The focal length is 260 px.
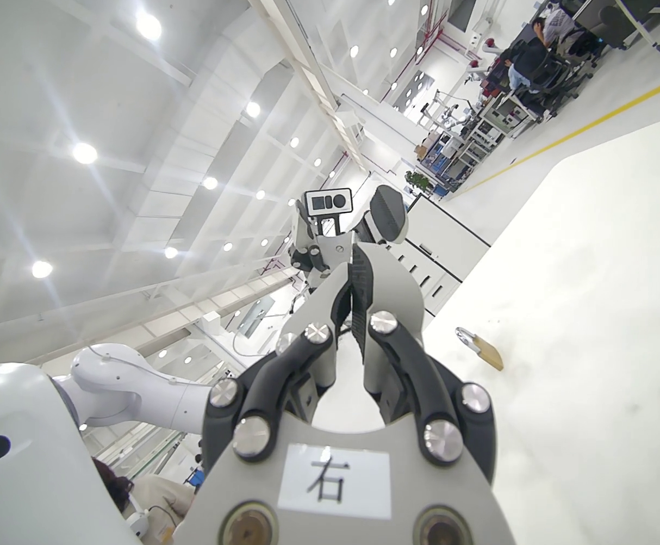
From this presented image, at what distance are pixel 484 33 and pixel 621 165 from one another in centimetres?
759.7

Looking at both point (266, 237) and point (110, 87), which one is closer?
point (110, 87)

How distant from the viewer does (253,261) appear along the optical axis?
6.520 m

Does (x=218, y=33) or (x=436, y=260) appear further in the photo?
(x=218, y=33)

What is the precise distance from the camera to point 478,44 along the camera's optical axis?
16.928 feet

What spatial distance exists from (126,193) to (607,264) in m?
4.083

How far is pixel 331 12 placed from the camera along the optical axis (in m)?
3.405

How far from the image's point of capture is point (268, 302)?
22.859ft

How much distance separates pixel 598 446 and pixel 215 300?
21.532ft

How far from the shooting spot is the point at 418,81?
19.140 ft

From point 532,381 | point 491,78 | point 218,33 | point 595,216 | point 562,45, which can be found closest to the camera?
point 532,381

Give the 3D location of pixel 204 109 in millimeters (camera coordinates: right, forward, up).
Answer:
(-1500, 2983, 1963)

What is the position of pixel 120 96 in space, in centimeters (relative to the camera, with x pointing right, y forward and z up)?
(-206.8, 234.9, 172.7)

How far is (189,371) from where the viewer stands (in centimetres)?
627.0

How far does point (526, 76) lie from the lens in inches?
131.33

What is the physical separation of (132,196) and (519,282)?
4061 millimetres

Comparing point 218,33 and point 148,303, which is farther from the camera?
point 148,303

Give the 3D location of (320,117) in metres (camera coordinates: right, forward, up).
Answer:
(-0.163, 5.141, 3.193)

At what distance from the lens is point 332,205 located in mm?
352

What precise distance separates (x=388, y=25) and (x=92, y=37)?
194.01 inches

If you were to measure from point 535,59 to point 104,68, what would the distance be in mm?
5247

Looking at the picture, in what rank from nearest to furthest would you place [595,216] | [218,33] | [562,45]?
1. [595,216]
2. [218,33]
3. [562,45]

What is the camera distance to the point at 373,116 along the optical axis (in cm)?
472.6
